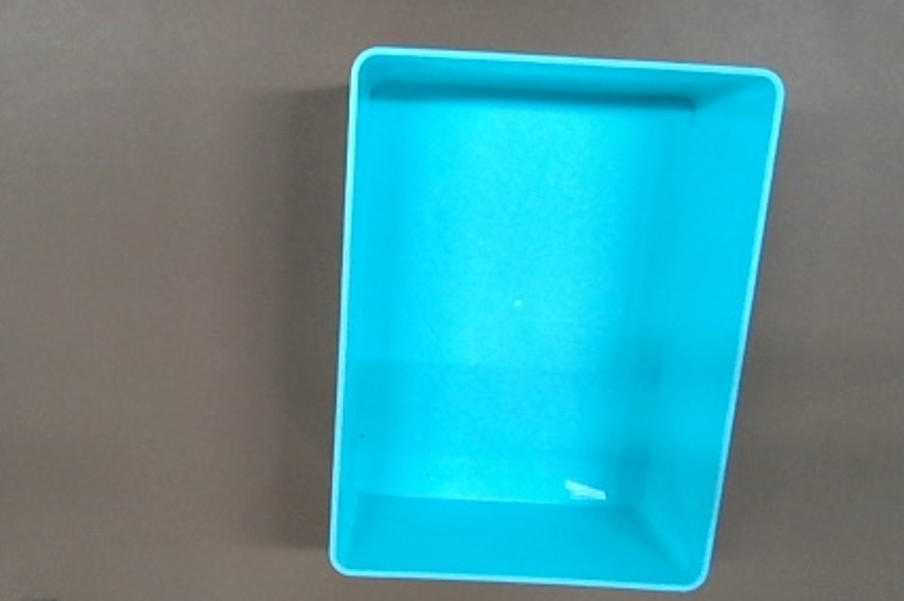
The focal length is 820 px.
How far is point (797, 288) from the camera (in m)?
0.568
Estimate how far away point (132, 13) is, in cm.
53.2
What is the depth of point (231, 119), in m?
0.547
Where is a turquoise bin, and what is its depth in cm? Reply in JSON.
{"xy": [557, 214], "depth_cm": 56.1}
